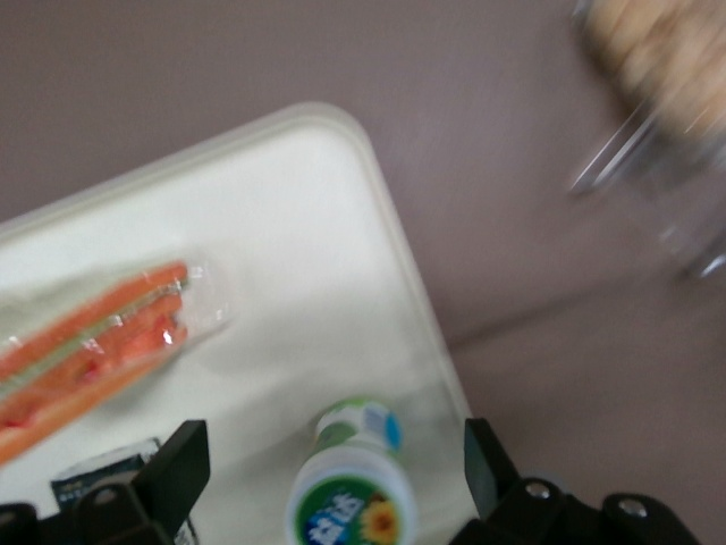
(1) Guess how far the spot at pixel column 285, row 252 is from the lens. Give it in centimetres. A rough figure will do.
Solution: Looks like 26 cm.
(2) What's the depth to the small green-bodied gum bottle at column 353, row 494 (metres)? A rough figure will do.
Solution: Maybe 0.18 m.
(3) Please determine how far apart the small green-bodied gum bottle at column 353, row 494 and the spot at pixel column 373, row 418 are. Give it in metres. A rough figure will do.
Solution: My estimate is 0.07 m.
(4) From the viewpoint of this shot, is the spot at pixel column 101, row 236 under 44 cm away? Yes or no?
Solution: yes
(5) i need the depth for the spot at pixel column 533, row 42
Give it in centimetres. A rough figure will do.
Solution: 24 cm or so.
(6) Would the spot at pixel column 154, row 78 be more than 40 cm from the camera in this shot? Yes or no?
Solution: no
